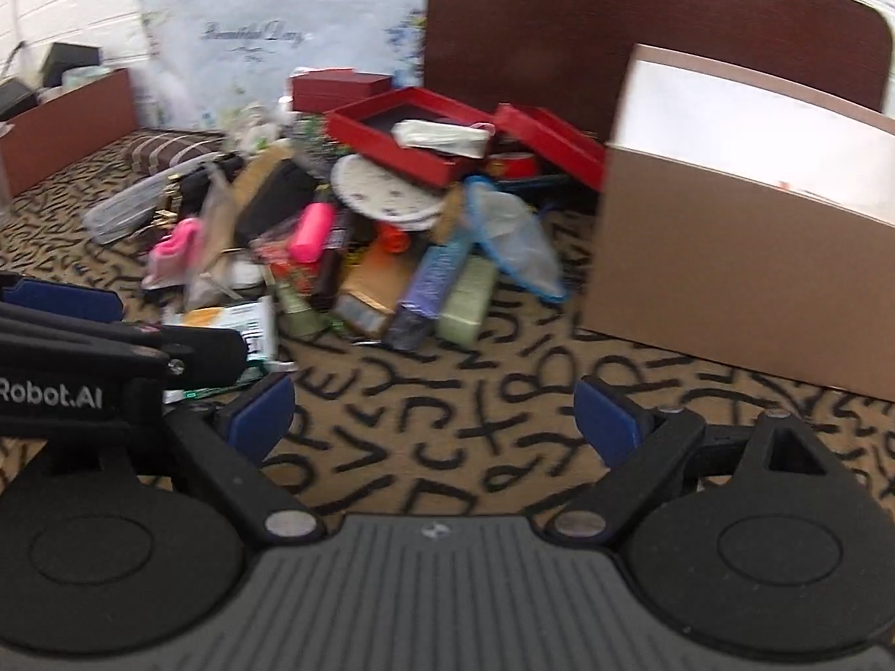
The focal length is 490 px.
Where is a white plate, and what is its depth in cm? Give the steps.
Location: (383, 194)
Opposite edges: (331, 170), (434, 222)
Apparent size = √((434 − 331)² + (222 − 170)²) = 115 px
Physical size ≈ 7.3 cm
Depth = focal length × physical size ÷ apparent size = 490 × 7.3 ÷ 115 = 31.1 cm
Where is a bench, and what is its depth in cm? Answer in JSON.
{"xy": [436, 415], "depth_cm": 23.8}
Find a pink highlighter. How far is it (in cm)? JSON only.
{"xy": [311, 230], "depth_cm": 28.7}
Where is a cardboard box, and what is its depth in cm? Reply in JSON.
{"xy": [765, 257], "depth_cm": 19.9}
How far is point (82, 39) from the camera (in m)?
0.65
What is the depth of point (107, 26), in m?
0.62
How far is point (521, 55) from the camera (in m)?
0.45
